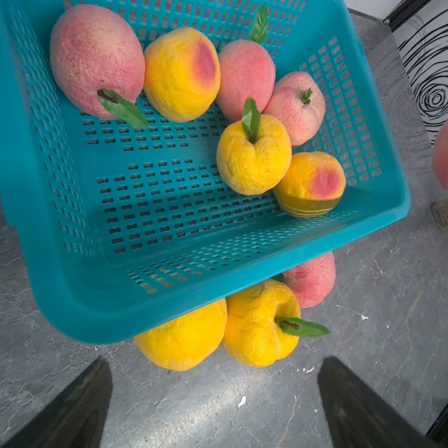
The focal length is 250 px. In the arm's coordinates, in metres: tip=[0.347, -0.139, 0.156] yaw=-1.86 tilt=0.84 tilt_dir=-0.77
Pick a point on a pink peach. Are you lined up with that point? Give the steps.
Pink peach: at (96, 50)
Spot straight below the gripper: (154, 336)
Offset right in the picture ≈ -0.057 m
Offset up in the picture ≈ 0.184 m
Picture right, in the arm's axes = (cos(yaw), sin(yaw)) = (cos(-1.86), sin(-1.86)) = (-0.285, -0.958)
Picture up, in the arm's axes = (-sin(yaw), cos(yaw)) = (0.958, -0.285)
Move = offset right · picture right + offset up · picture up = -0.057 · (-0.285, -0.958) + 0.184 · (0.958, -0.285) = (0.193, 0.002) m
Goal = tip + move = (0.347, -0.139) + (0.193, 0.002) = (0.540, -0.137) m
Distance to move = √(0.193² + 0.002²) = 0.193 m
Lined up (within 0.02 m)? 0.193 ≥ 0.02, so no
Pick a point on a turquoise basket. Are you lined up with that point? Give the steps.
Turquoise basket: at (143, 240)
Spot straight below the gripper: (154, 336)
Offset right in the picture ≈ -0.001 m
Offset up in the picture ≈ 0.074 m
Picture right, in the arm's axes = (cos(yaw), sin(yaw)) = (cos(-1.86), sin(-1.86)) = (-0.285, -0.958)
Picture up, in the arm's axes = (-sin(yaw), cos(yaw)) = (0.958, -0.285)
Move = offset right · picture right + offset up · picture up = -0.001 · (-0.285, -0.958) + 0.074 · (0.958, -0.285) = (0.071, -0.020) m
Goal = tip + move = (0.347, -0.139) + (0.071, -0.020) = (0.418, -0.159) m
Distance to move = √(0.071² + (-0.020)²) = 0.074 m
Lined up (within 0.02 m)? 0.074 ≥ 0.02, so no
